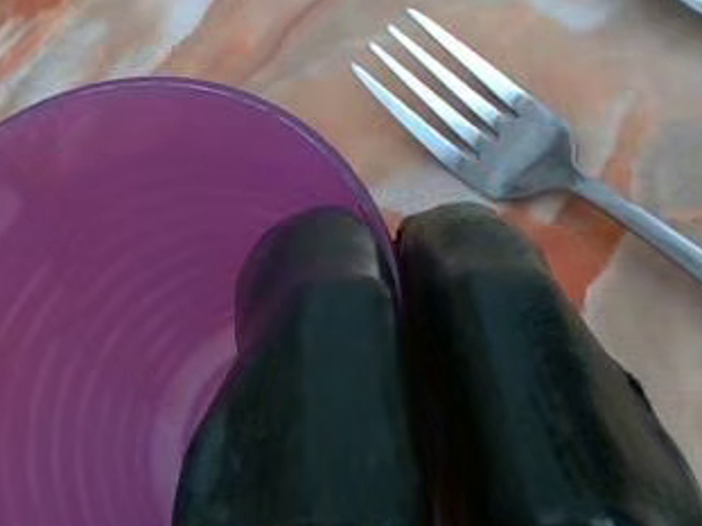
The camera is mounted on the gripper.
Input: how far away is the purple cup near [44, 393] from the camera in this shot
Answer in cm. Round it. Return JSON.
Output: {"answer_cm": 14}
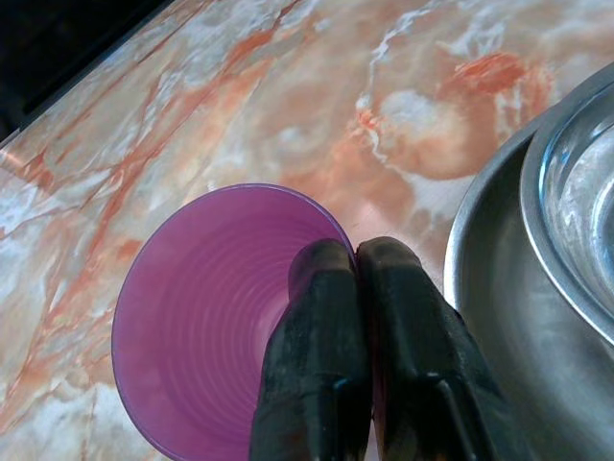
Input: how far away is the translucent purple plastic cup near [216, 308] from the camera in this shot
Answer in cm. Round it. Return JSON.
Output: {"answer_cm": 15}
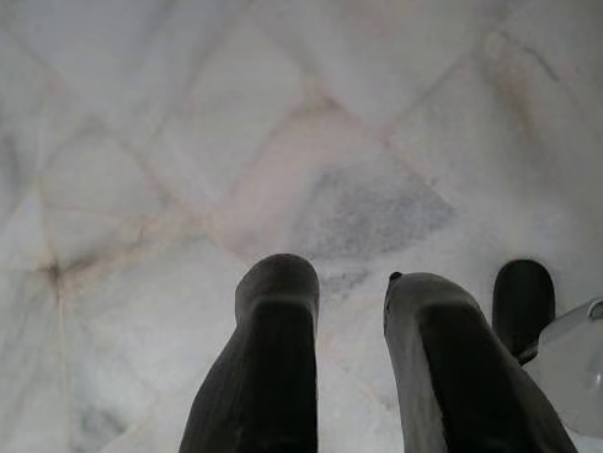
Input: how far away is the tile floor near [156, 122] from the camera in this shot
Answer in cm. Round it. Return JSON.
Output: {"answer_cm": 73}
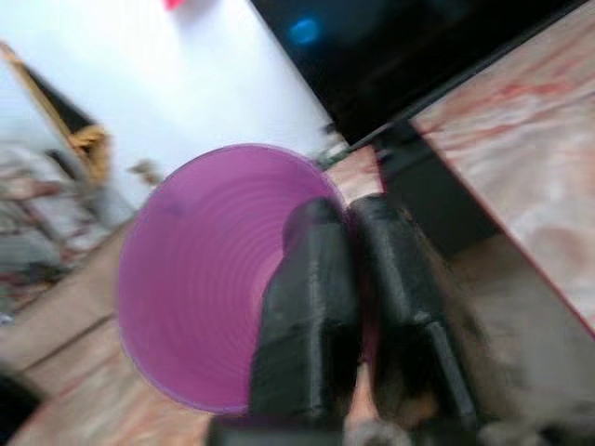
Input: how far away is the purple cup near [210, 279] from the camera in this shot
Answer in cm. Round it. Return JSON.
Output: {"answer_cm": 13}
